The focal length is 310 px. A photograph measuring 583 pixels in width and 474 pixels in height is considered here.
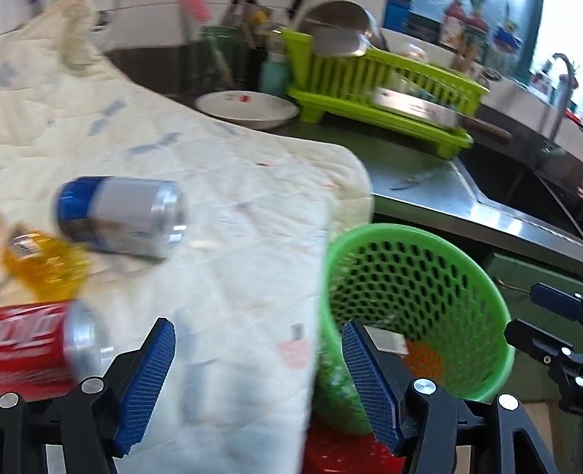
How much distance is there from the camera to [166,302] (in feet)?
0.730

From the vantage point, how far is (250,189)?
0.354 meters

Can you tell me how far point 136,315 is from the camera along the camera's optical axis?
20.8cm

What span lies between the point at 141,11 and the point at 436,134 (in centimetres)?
69.2

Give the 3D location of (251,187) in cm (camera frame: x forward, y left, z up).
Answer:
(35.6, 4.6, 5.7)

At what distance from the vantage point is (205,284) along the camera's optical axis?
0.799ft

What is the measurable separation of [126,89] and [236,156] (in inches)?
9.29

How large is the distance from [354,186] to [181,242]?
234mm

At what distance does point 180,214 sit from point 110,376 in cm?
19.5

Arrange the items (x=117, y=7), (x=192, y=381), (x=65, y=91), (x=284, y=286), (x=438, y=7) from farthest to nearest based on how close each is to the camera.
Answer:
1. (x=438, y=7)
2. (x=117, y=7)
3. (x=65, y=91)
4. (x=284, y=286)
5. (x=192, y=381)

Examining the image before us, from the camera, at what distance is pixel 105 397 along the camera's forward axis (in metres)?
0.063

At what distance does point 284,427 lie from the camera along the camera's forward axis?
0.172 m

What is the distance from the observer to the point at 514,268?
0.464 meters

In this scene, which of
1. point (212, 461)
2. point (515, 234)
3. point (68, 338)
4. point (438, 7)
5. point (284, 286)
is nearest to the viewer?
point (68, 338)

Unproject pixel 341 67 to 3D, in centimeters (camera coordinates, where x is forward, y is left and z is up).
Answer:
(49.6, -9.6, 30.3)

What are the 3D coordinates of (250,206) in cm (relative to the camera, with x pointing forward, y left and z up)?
(32.8, 4.3, 3.2)

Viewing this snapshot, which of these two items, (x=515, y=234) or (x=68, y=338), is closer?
(x=68, y=338)

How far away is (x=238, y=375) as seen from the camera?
192 mm

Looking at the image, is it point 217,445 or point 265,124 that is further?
point 265,124

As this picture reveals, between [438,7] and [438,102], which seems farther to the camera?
[438,7]

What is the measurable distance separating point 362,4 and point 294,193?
66.3cm

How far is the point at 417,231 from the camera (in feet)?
1.372

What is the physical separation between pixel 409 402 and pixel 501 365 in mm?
309
